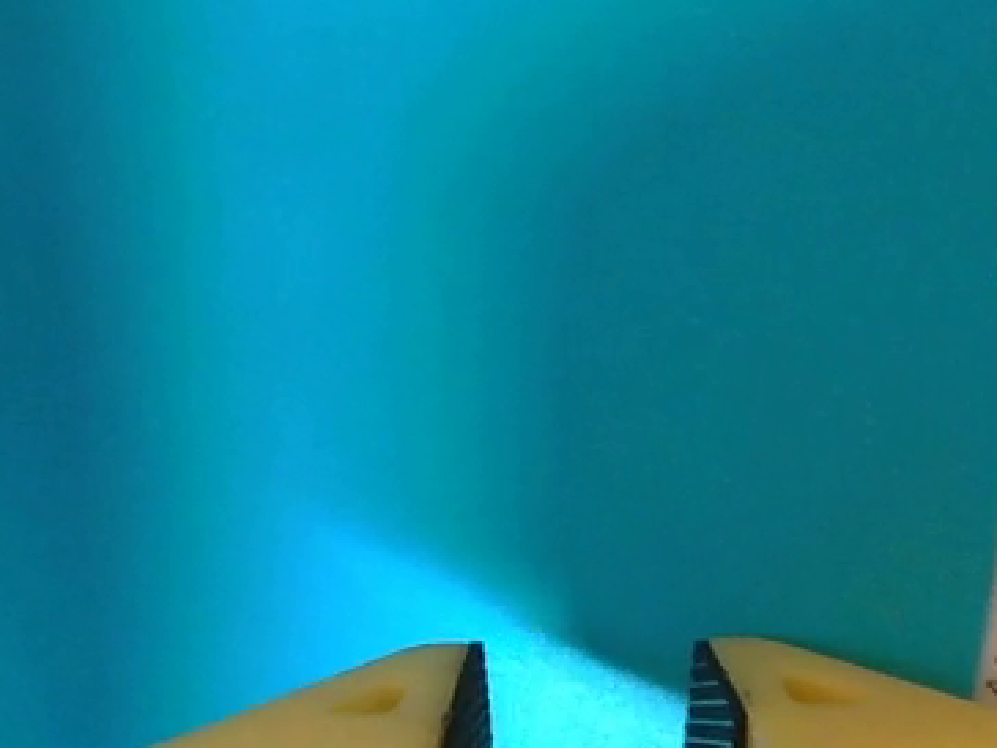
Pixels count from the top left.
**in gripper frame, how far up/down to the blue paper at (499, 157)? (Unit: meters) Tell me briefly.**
It's 0.043 m up.

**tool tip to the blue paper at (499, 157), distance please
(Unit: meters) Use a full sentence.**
From the fingertips, the distance to the blue paper at (499, 157) comes to 0.047 m.

